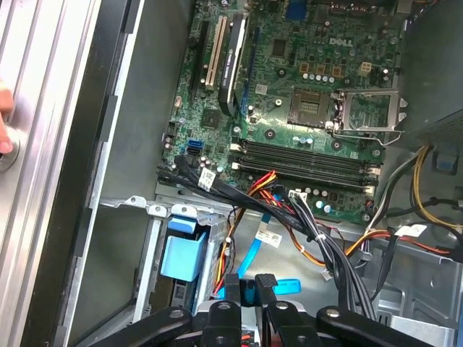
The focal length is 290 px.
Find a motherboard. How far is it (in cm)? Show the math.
Pixel: (286, 90)
Endpoints: (181, 72), (396, 122)
Size in the image = √((396 − 181)² + (122 − 72)²) = 221 px
Physical size ≈ 24.8 cm
Distance = focal length × physical size ÷ size in the image = 290 × 24.8 ÷ 221 = 32.5 cm
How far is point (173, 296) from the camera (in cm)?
19.1
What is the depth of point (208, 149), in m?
0.335
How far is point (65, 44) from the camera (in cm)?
39.2
